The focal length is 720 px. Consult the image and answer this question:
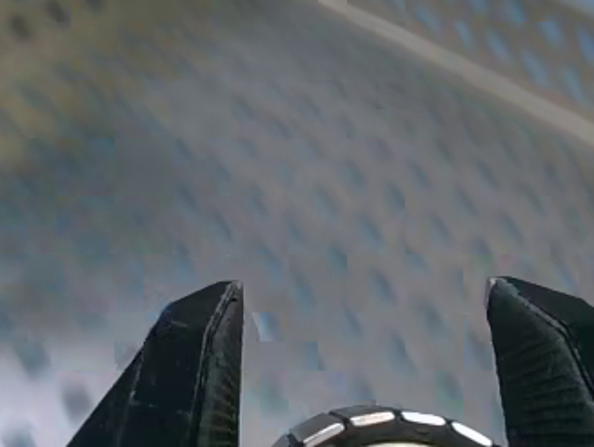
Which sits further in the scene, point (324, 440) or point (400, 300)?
point (400, 300)

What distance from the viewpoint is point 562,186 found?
22.1 cm

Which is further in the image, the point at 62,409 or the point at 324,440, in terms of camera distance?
the point at 62,409

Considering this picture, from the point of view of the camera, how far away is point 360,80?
24.5 cm

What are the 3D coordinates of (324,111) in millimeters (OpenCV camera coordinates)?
(9, -36, 231)

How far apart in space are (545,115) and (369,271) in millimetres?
100

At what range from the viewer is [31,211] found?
19.1cm

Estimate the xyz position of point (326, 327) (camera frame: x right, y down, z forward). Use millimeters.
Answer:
(7, 26, 175)

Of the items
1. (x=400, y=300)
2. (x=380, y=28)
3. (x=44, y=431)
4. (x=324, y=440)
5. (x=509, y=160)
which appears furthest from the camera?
(x=380, y=28)

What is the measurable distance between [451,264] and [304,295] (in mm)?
42

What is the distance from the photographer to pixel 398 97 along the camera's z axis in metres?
0.241

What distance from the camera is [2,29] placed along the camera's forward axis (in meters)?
0.230

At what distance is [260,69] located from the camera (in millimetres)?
242

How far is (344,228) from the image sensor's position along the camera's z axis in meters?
0.198

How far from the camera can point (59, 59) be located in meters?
0.235

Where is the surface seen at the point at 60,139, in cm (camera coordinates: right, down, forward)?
(-7.0, -2.5, 21.0)

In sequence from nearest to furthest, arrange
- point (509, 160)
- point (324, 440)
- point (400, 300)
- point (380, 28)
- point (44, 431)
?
point (324, 440) < point (44, 431) < point (400, 300) < point (509, 160) < point (380, 28)

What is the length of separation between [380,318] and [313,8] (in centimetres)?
14.3

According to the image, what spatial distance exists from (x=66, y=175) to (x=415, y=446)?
0.504 feet

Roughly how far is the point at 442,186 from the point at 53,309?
0.380 ft

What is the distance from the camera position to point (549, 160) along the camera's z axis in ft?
0.748
